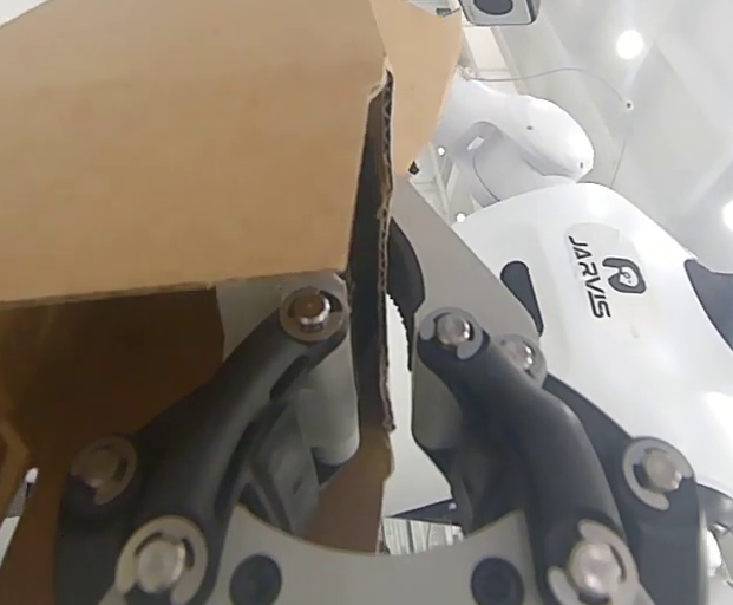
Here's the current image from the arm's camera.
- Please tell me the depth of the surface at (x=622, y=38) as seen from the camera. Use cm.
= 497.2
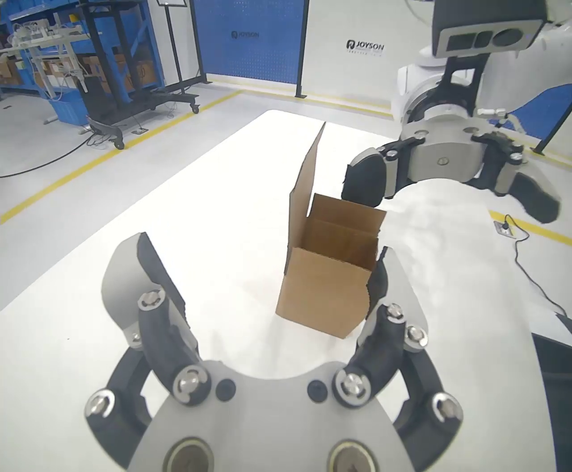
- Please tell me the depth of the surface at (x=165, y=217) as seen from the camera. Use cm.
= 33.0
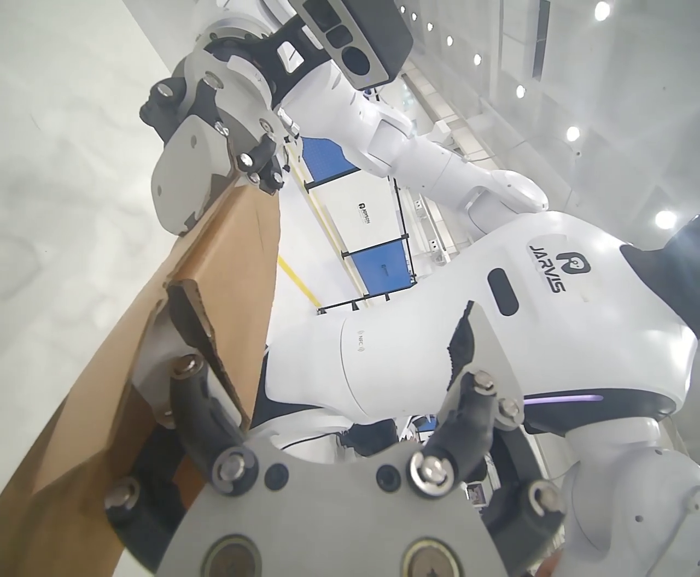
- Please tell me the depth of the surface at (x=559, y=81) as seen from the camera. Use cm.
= 375.6
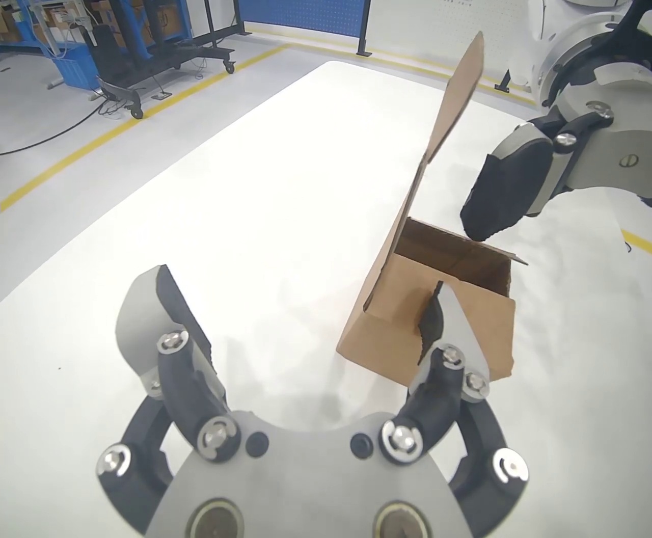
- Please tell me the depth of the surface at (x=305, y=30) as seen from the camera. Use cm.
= 255.4
